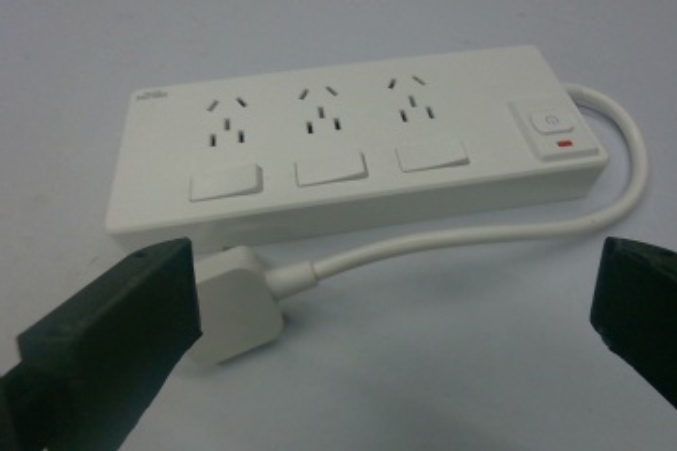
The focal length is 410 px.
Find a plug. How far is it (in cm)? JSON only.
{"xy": [236, 305], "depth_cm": 13.9}
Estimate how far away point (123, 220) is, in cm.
16.3
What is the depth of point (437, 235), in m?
0.157
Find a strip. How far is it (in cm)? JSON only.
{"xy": [352, 141], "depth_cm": 18.4}
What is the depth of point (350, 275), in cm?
17.5
